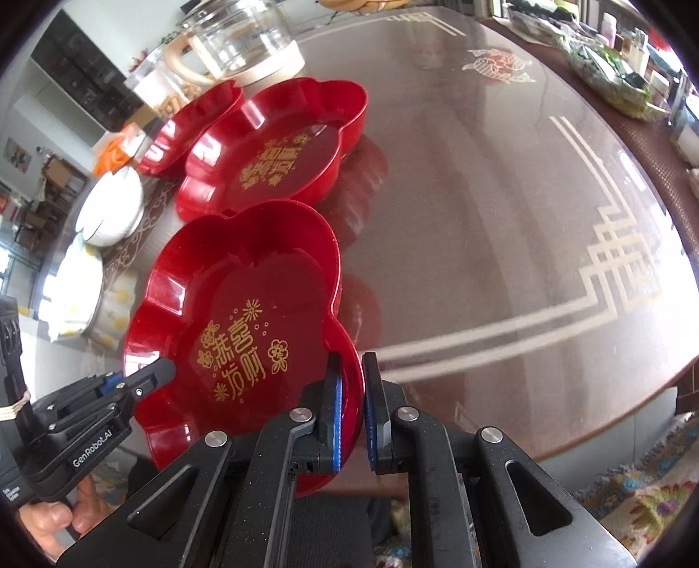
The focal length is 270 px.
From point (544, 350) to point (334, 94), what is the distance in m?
0.252

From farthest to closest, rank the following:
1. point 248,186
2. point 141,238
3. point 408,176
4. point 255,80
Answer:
point 255,80 > point 141,238 > point 248,186 > point 408,176

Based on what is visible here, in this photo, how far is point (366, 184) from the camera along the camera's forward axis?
0.624 feet

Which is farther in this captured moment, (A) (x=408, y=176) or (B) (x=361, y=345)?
(A) (x=408, y=176)

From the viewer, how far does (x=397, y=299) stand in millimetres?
155

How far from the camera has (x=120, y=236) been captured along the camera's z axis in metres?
0.253

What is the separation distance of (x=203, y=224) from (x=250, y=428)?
0.130 meters

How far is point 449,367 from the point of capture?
0.441ft

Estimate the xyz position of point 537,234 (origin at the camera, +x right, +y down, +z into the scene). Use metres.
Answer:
(0.119, -0.032, 0.143)

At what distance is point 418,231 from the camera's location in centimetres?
16.6

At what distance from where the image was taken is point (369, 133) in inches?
8.28

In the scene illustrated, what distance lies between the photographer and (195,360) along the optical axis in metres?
0.160

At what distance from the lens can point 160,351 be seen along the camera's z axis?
160 millimetres

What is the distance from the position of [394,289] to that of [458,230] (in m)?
0.055

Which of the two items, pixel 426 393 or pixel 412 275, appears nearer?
pixel 426 393

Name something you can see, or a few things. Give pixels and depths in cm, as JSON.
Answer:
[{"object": "table", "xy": [503, 195], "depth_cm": 15.8}]

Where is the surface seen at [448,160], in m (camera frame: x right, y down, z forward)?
(0.073, -0.091, 0.179)

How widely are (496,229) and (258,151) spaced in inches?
8.71
